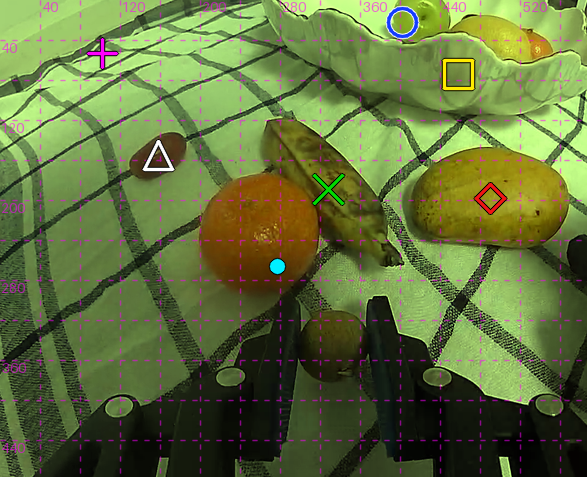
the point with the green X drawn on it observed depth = 14.7 centimetres
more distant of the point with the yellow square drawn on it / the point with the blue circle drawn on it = The point with the blue circle drawn on it
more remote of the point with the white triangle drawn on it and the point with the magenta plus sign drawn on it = The point with the magenta plus sign drawn on it
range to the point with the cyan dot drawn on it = 12.9 centimetres
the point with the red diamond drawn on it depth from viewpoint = 13.5 centimetres
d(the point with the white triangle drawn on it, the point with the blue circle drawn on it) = 21.3 centimetres
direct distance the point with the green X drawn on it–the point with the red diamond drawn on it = 6.6 centimetres
